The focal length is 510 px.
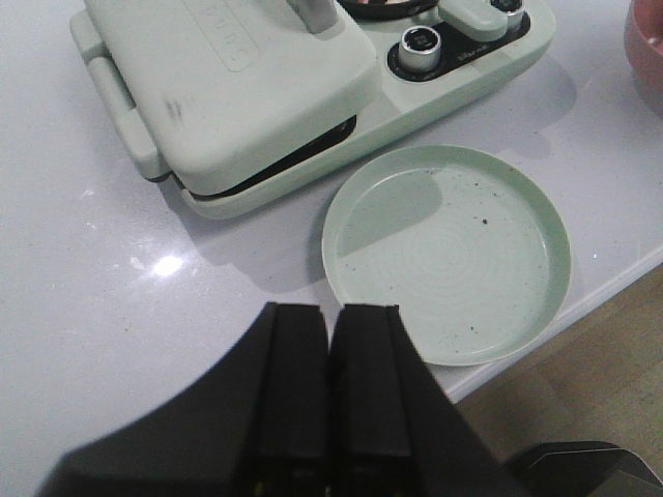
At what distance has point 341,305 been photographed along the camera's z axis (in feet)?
1.267

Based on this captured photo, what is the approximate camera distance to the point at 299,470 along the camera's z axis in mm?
72

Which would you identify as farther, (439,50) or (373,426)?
(439,50)

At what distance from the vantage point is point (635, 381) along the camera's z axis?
3.598 feet

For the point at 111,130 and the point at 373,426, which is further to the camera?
the point at 111,130

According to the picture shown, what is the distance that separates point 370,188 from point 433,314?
4.59 inches

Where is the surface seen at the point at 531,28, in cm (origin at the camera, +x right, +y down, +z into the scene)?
(16.8, -16.6, 43.2)

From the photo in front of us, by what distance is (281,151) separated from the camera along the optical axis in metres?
0.353

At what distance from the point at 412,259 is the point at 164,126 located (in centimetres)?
20.6

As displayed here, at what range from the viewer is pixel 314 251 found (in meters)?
0.409

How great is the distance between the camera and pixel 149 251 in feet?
1.364

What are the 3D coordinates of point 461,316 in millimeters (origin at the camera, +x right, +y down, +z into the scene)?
(94, 66, 372)

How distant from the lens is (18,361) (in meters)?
0.375

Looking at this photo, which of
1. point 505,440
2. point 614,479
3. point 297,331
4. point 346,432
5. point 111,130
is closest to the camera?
point 346,432

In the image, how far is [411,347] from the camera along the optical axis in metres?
0.099

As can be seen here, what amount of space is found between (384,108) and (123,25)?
0.689ft

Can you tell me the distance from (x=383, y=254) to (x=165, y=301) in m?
0.174

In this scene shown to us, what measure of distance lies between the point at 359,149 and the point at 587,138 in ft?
0.684

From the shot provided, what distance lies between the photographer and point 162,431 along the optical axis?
70 millimetres

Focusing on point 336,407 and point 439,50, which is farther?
point 439,50

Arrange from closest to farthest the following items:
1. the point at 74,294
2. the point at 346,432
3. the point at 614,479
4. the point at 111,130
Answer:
the point at 346,432 < the point at 74,294 < the point at 111,130 < the point at 614,479

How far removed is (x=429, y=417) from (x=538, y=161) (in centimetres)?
40.6

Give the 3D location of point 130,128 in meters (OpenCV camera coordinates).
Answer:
(-0.144, -0.069, 0.364)
